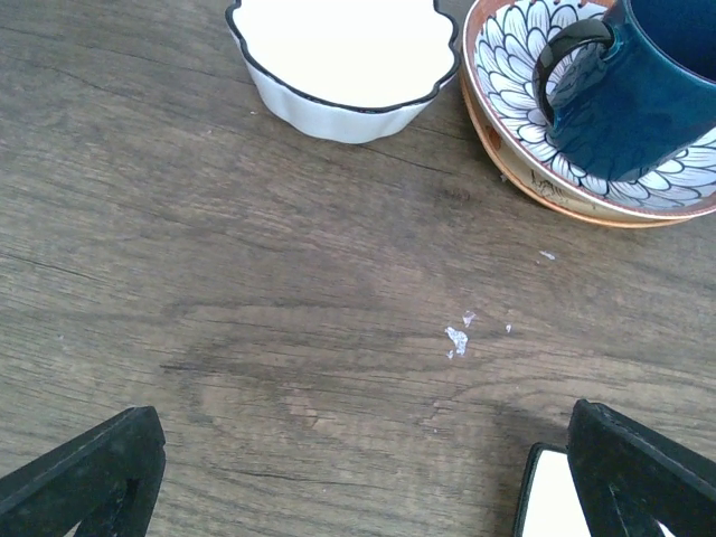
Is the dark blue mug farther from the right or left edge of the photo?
left
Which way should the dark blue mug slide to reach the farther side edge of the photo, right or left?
left
